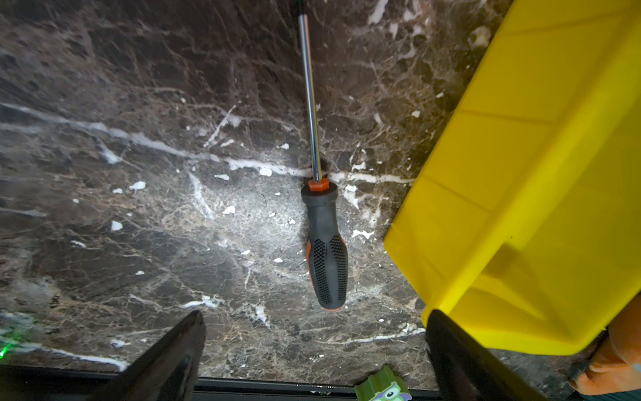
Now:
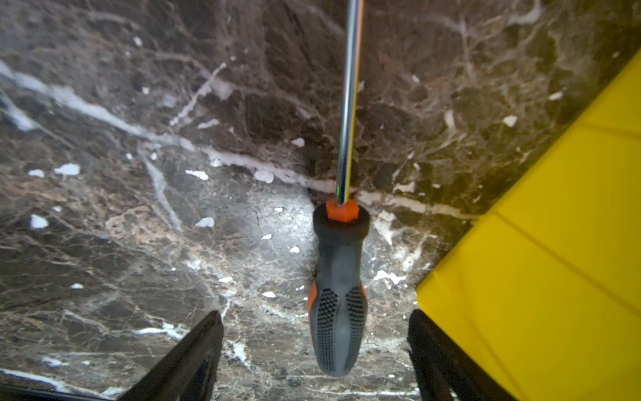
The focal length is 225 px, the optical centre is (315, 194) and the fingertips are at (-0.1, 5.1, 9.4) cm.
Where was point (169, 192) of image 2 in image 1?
[204, 192]
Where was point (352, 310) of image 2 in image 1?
[335, 251]
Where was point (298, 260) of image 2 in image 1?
[295, 229]
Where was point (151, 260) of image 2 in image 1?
[192, 244]
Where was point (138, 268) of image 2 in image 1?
[183, 252]
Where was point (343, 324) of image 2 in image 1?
[331, 261]
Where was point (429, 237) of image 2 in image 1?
[383, 199]
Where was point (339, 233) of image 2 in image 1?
[318, 197]
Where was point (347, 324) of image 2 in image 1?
[333, 261]
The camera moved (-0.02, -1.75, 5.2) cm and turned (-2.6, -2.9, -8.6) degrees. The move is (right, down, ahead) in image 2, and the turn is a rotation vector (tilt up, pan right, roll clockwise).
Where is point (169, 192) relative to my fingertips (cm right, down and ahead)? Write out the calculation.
Same point in image 1: (204, 192)
Lens distortion: small
Without the rotation = (204, 192) rotated by (2.6, 2.9, 8.6) degrees = (220, 167)
Disparity in x = 220 - 169 = 51 px
Pixels from centre = 220 - 315 = -95 px
Depth = (focal length × move right - pixels from centre × move ahead) / disparity = (225 × (-0.02) - (-95) × 5.2) / 51 = (-4.5 - (-494)) / 51 = 489.5 / 51 = 9.6 cm
Right of the camera = (x - centre x) × depth / focal length = (169 - 315) × 9.6 / 225 = -6.2 cm
Down from the camera = (y - centre y) × depth / focal length = (192 - 194) × 9.6 / 225 = -0.1 cm
Offset = (right, down, depth) - fingertips = (-6.2, -0.1, 9.6) - (-0.1, 5.1, 9.4) = (-6.1, -5.2, 0.2) cm
Between the fingers? no
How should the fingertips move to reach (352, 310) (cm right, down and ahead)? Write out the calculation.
Same point in image 1: (335, 251)
Lens distortion: small
Without the rotation = (335, 251) rotated by (2.6, 2.9, 8.6) degrees = (338, 244)
Disparity in y = 244 - 310 = -66 px
Pixels from centre = 244 - 194 = 50 px
Depth = (focal length × move down - pixels from centre × move ahead) / disparity = (225 × (-1.75) - 50 × 5.2) / (-66) = (-393.75 - 260) / (-66) = -653.75 / (-66) = 9.9 cm
Right of the camera ≈ 1.6 cm
Down from the camera ≈ 4.8 cm
Offset = (right, down, depth) - fingertips = (1.6, 4.8, 9.9) - (-0.1, 5.1, 9.4) = (1.7, -0.3, 0.5) cm
Between the fingers? maybe
